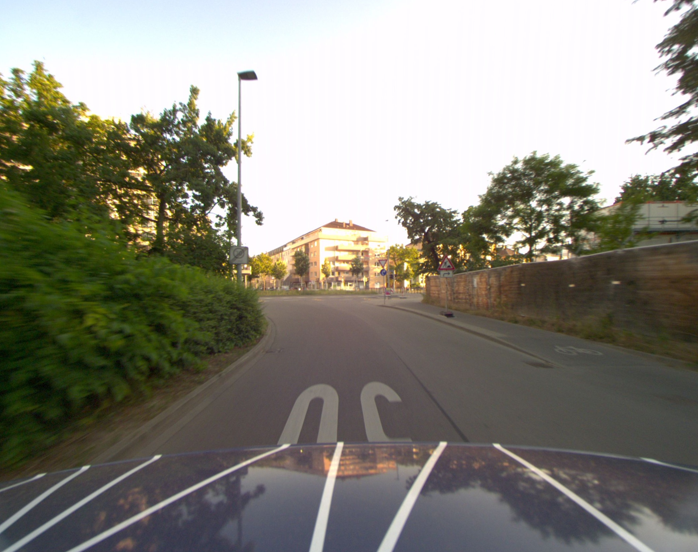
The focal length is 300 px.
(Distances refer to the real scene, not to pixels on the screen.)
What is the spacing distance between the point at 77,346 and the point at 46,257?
1.05 m

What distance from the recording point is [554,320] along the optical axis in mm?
9969

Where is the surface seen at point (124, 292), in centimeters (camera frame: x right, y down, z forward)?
(-261, 19, 344)

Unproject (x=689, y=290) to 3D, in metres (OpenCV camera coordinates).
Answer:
(6.82, 0.30, 6.30)

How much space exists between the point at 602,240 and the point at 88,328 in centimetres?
1412

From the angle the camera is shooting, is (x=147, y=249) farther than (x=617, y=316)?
Yes

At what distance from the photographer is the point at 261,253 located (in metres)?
73.3

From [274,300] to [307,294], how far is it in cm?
1077

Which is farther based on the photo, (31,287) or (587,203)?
(587,203)

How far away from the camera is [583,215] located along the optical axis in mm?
14070

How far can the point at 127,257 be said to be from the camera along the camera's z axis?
399 cm

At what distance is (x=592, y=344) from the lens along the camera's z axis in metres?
8.15

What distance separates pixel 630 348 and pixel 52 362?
10324mm

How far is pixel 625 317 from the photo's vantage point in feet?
25.3

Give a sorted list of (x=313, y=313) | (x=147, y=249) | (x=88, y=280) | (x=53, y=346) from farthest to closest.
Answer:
(x=313, y=313)
(x=147, y=249)
(x=88, y=280)
(x=53, y=346)

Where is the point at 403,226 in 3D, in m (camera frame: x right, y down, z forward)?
(4.22, -3.76, 24.09)

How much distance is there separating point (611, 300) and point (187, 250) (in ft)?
41.1

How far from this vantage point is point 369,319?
14.7 m

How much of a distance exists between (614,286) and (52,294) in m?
10.9

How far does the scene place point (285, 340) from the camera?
31.6 ft

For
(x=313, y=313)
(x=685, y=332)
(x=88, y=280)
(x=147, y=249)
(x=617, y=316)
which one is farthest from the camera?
(x=313, y=313)

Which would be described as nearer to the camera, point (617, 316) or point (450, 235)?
point (617, 316)

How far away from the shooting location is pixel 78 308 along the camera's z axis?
288 cm
